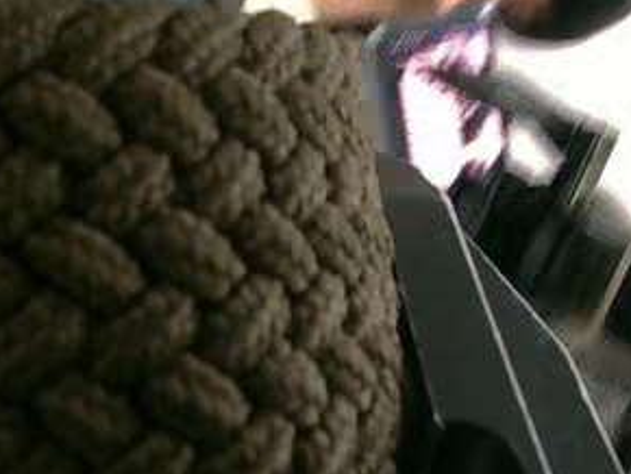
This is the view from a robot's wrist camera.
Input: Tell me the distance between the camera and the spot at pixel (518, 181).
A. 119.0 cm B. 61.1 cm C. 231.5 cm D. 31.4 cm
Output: D.
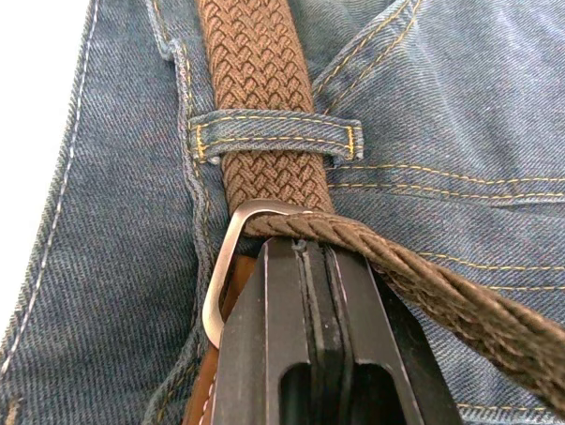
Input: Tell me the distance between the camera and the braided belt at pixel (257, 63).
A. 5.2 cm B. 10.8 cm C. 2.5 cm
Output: B.
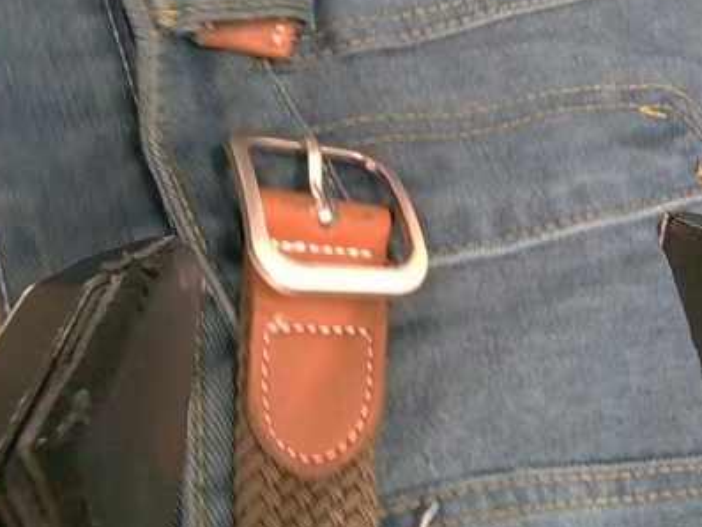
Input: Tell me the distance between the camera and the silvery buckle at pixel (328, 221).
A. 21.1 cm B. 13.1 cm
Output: B.
